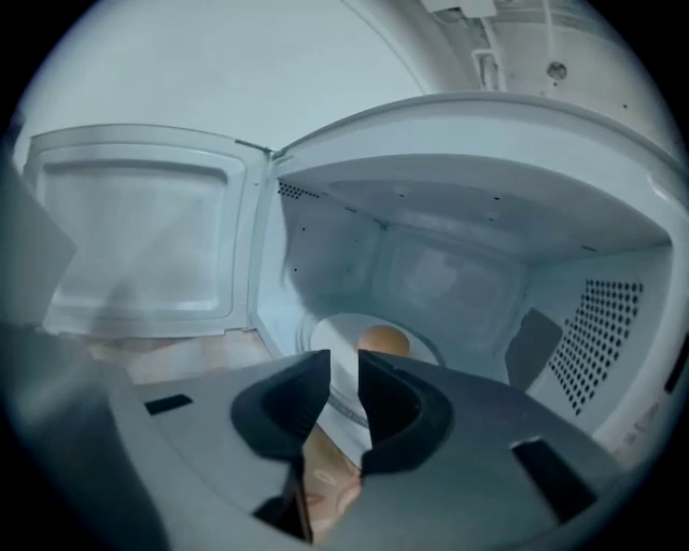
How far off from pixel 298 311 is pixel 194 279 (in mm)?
145

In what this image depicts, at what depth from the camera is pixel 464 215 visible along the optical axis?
0.174m

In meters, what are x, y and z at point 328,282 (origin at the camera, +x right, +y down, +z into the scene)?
(-0.028, 0.017, 0.293)

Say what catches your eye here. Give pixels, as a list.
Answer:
- turntable plate (332, 336)

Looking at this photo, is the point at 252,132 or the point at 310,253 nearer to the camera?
the point at 252,132

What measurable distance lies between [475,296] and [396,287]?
154 millimetres

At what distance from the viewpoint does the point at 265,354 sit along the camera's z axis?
0.187 meters

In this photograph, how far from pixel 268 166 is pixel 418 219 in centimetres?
23.2

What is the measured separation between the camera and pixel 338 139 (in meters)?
0.089

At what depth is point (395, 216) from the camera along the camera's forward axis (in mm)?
276

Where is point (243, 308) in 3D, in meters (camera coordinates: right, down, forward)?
(-0.129, 0.045, 0.188)

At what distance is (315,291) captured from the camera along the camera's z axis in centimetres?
27.3

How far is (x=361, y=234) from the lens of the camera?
0.306 m

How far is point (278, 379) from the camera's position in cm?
6.3

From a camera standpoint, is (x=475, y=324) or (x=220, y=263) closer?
(x=220, y=263)

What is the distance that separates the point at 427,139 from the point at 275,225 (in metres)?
0.167

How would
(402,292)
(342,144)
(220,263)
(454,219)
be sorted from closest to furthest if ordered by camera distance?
(342,144), (220,263), (454,219), (402,292)

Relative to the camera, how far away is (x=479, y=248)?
22.2 centimetres
